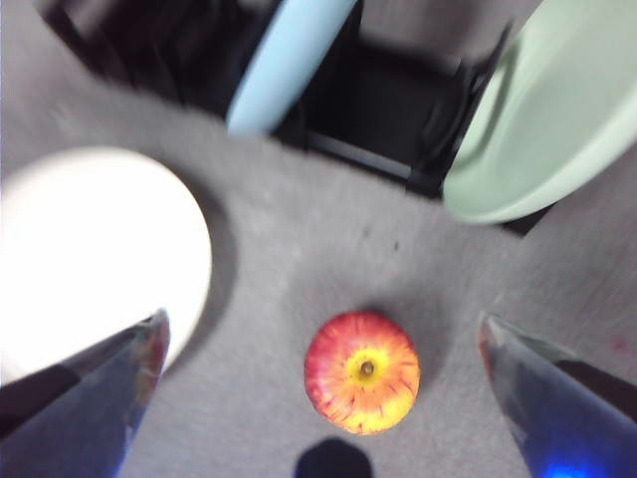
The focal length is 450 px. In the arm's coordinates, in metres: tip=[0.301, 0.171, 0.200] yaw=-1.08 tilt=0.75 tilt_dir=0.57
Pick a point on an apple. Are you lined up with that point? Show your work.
Apple: at (361, 358)
Where the gripper would land, going straight down: (340, 365)
Offset right in the image ≈ 0.011 m
Offset up in the image ≈ 0.004 m
Image right, in the arm's axes = (cos(yaw), sin(yaw)) = (cos(-1.08), sin(-1.08)) = (0.471, -0.882)
Image up, in the arm's axes = (-sin(yaw), cos(yaw)) = (0.882, 0.471)
Move = offset right × image right + offset up × image up = 0.011 × (0.471, -0.882) + 0.004 × (0.882, 0.471) = (0.009, -0.008) m
Target = tip + move = (0.301, 0.171) + (0.009, -0.008) = (0.310, 0.163) m
Length of the move = √(0.009² + (-0.008)²) = 0.012 m
Lined up (within 0.02 m)? 0.012 < 0.02, so yes
